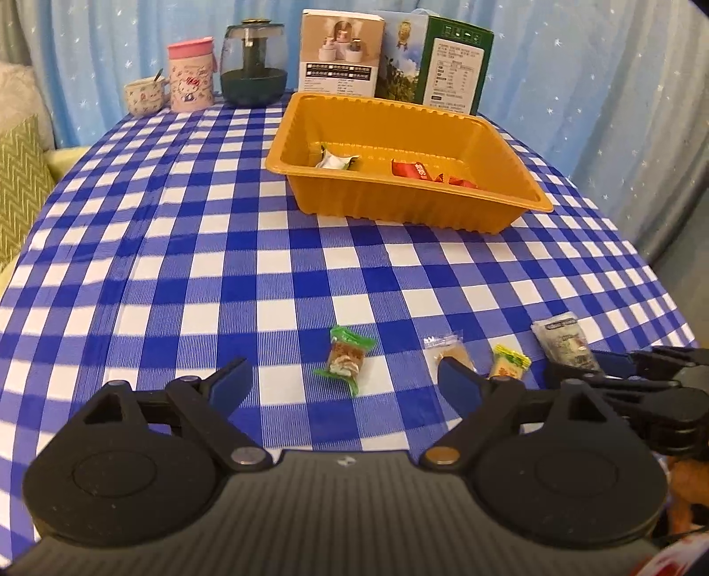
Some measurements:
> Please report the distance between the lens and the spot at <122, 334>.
20.0 centimetres
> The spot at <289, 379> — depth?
20.0 centimetres
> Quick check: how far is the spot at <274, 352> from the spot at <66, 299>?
19.6 centimetres
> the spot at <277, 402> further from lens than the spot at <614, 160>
Nope
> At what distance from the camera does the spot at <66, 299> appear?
20.9 centimetres
